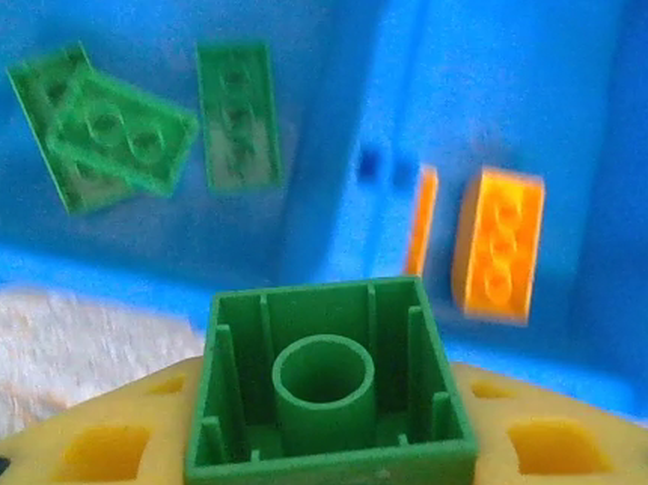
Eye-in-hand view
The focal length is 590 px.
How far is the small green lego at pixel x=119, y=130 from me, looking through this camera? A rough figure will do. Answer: 9 inches.
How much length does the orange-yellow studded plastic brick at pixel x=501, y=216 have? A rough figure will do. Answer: 3 inches.
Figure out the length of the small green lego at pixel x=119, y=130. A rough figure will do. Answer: 2 inches.
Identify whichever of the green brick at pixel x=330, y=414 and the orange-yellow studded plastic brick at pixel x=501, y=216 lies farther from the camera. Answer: The orange-yellow studded plastic brick.
